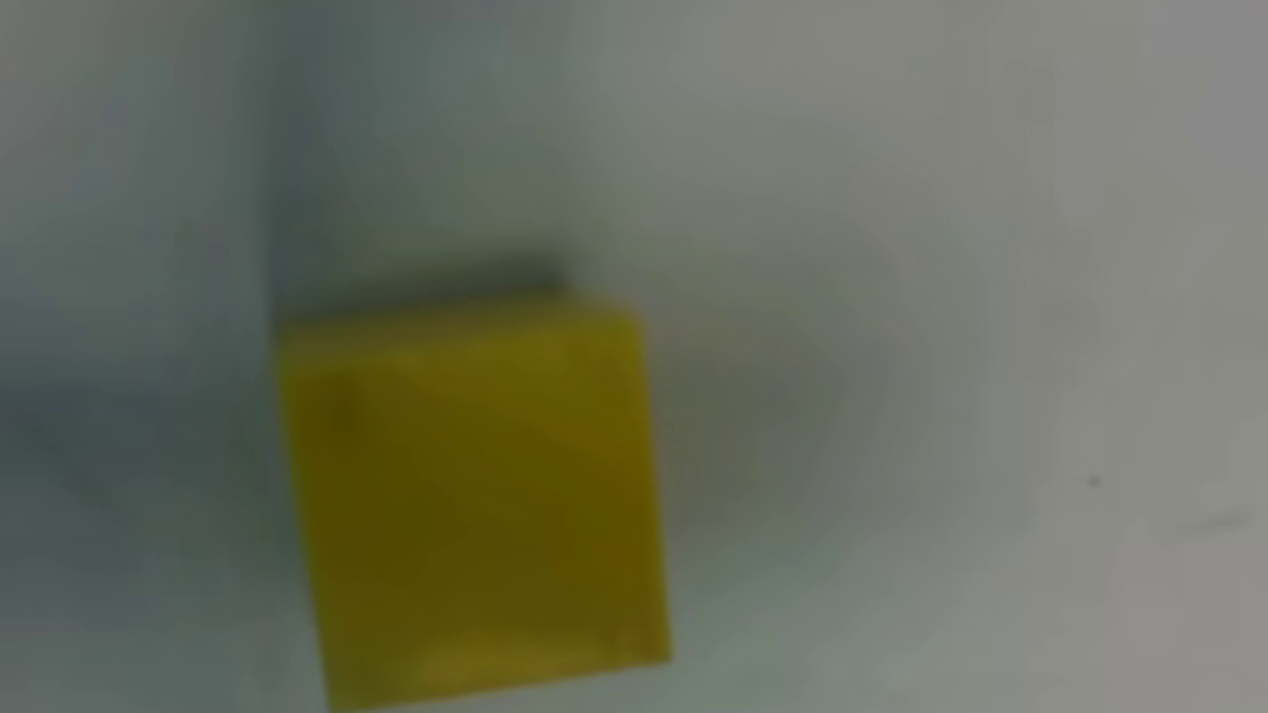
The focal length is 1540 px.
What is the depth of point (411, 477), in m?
0.151
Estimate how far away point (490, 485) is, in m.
0.152
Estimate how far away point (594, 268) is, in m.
0.166
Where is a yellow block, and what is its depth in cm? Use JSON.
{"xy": [467, 439], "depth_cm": 15.1}
